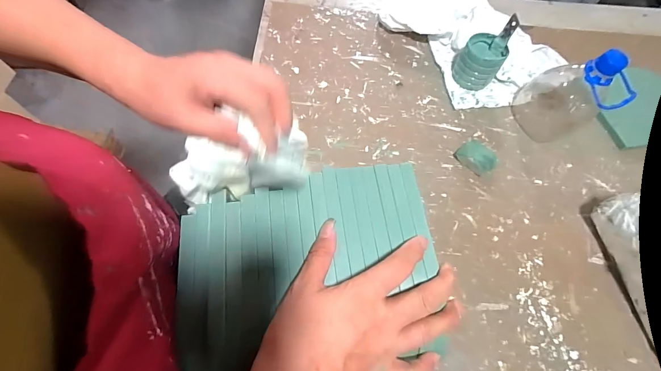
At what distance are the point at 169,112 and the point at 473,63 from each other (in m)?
0.457

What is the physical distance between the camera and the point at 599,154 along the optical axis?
507mm

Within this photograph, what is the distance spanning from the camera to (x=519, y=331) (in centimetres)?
38.9

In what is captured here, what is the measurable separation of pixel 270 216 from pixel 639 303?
461mm

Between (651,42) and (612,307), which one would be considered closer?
(612,307)

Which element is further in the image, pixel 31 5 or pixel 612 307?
pixel 612 307

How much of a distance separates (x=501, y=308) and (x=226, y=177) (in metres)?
0.365

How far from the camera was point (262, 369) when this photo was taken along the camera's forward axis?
202 mm

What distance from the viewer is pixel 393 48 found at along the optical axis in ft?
1.932

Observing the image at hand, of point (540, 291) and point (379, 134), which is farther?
point (379, 134)

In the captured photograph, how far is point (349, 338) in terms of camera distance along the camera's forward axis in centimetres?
21.1

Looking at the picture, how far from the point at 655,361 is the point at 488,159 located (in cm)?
30.5

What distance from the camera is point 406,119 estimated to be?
52.0cm

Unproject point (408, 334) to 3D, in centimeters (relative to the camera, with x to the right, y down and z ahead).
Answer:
(5.6, 10.7, 23.1)

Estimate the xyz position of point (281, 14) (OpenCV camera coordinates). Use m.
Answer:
(-0.094, -0.328, 0.615)

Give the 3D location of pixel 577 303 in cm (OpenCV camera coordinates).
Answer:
(31.2, 14.9, 40.7)

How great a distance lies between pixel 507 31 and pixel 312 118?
13.08 inches

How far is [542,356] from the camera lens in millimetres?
379

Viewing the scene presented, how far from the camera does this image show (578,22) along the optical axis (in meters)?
0.666

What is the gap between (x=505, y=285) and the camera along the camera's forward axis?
1.350 ft

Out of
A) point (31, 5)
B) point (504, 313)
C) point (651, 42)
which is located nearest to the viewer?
point (31, 5)

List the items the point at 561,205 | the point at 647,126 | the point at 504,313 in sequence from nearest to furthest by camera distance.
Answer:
the point at 504,313 < the point at 561,205 < the point at 647,126

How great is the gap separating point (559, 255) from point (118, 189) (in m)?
0.505
